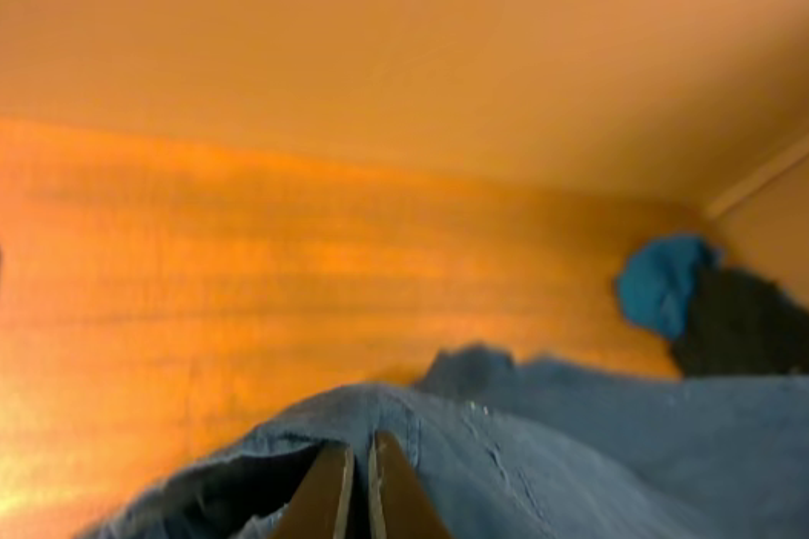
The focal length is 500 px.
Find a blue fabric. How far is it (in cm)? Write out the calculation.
Location: (657, 278)
Edge pixels: (628, 261), (691, 293)
Span in the image = sqrt((691 - 628)**2 + (293 - 261)**2) = 71 px
Actual span ~ 9.9 cm
Distance = focal length * actual span / span in the image = 500 * 9.9 / 71 = 69.7 cm
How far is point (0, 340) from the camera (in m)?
0.381
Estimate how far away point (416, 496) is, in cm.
6.7
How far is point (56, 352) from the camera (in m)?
0.389
